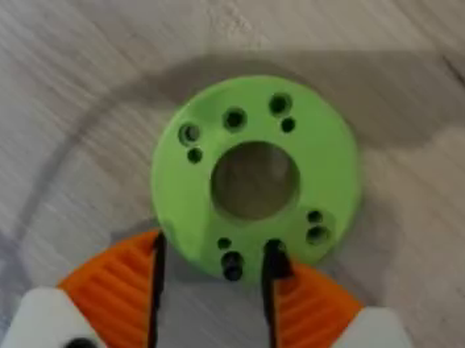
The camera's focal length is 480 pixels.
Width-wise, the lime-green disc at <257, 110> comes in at 8.6 cm.
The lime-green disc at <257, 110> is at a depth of 19.4 cm.
